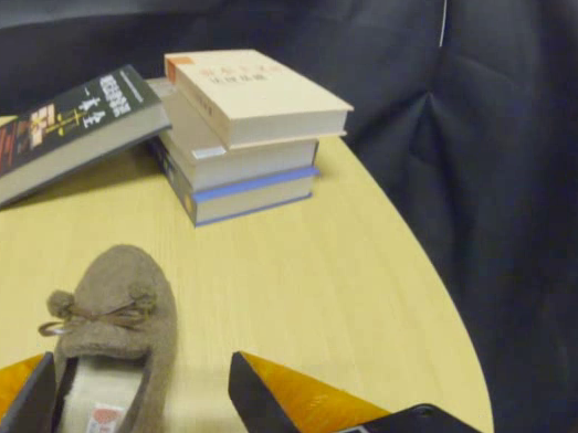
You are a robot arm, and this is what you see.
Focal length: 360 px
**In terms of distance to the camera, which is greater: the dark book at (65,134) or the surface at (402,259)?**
surface at (402,259)

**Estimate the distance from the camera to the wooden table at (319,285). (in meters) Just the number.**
0.352

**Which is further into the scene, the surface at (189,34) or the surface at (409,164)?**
surface at (409,164)

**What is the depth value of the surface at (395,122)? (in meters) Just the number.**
0.889

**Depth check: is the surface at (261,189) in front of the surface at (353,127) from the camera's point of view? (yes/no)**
Yes.

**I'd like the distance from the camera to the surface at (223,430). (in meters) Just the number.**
0.211

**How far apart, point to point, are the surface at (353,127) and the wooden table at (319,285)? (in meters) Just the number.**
0.619

